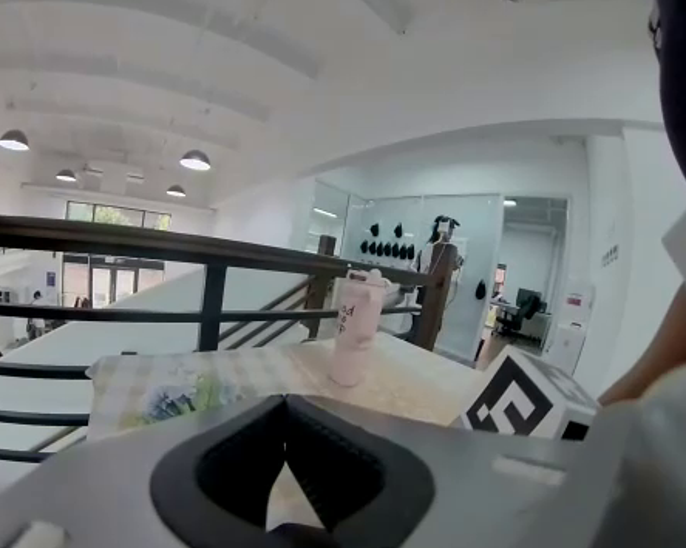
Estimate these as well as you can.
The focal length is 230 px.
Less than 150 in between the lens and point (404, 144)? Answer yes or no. Yes.
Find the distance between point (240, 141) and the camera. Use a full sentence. In this image, the depth of point (240, 141) is roughly 465.3 cm.
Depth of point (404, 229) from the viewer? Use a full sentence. Looking through the camera, point (404, 229) is about 428.0 cm away.
